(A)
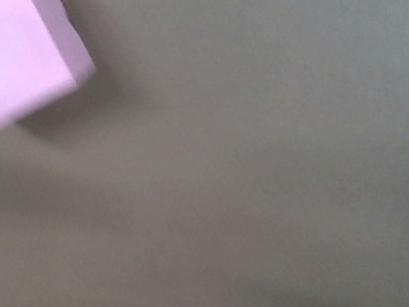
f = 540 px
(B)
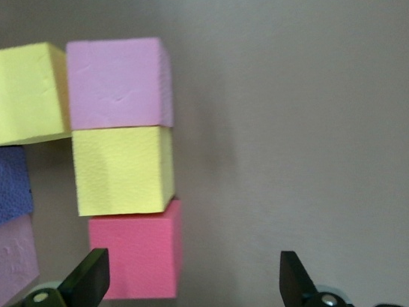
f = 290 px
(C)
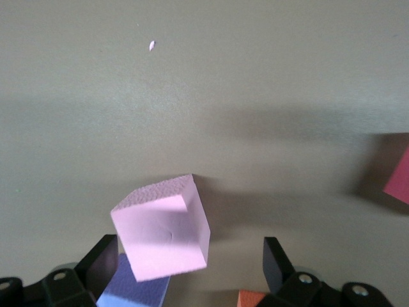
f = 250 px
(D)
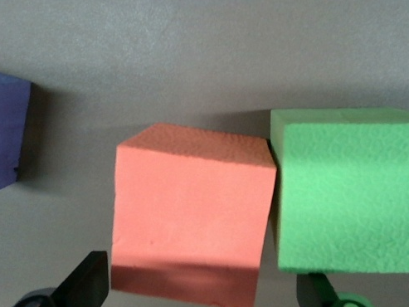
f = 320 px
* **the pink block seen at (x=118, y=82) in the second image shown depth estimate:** 199 millimetres
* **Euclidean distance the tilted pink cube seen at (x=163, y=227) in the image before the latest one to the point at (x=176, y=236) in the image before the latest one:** 12 millimetres
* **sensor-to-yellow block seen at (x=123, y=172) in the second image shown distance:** 200 millimetres
